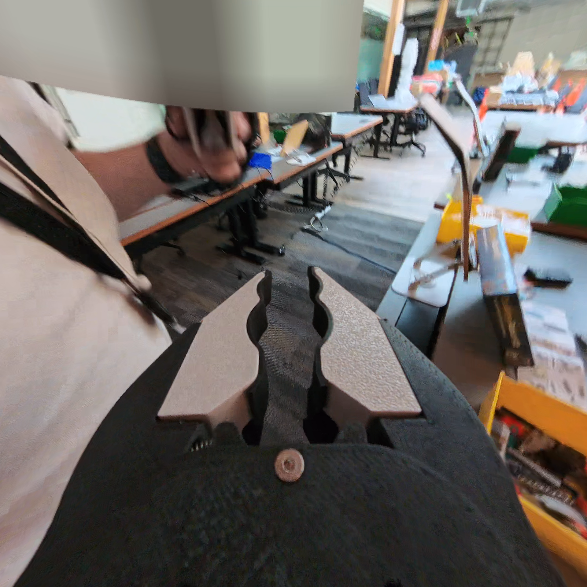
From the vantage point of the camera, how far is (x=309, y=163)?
201.9cm

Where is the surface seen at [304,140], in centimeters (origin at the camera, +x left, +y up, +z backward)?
(-11.1, 160.9, -259.5)

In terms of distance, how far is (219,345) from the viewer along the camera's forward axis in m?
0.08

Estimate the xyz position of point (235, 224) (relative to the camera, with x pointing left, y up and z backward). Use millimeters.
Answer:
(488, 578, -2063)

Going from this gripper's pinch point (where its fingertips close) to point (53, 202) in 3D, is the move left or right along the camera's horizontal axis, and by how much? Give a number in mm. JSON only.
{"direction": "left", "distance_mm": 195}

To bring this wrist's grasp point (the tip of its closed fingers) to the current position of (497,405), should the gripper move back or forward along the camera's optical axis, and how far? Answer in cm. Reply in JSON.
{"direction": "forward", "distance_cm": 36.1}

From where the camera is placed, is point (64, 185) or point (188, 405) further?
point (64, 185)

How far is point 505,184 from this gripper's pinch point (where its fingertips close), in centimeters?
187.1

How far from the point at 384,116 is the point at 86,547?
549.3cm

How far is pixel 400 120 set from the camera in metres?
4.57

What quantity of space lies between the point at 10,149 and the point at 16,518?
0.802 ft

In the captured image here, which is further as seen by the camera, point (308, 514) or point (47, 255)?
point (47, 255)

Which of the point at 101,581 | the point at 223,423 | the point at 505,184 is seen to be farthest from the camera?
the point at 505,184

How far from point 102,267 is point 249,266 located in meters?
1.96

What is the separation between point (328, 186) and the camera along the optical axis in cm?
343.7

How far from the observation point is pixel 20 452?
0.14m

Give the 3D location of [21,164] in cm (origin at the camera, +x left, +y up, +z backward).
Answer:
(20.4, 9.7, -18.5)

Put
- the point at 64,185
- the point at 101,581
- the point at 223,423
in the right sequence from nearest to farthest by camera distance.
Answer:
the point at 101,581 → the point at 223,423 → the point at 64,185

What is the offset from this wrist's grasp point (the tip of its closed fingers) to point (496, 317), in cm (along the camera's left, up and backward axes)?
(-43.9, -6.4, -37.9)

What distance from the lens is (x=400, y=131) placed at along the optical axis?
194.50 inches

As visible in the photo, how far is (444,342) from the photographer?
66.0 cm

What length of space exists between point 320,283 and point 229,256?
228.1 cm

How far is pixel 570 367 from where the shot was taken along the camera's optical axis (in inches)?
22.77

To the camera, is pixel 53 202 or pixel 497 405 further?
pixel 497 405

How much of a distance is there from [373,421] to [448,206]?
1.27 meters

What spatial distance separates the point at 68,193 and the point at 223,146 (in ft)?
0.49

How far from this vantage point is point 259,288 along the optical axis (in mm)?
116
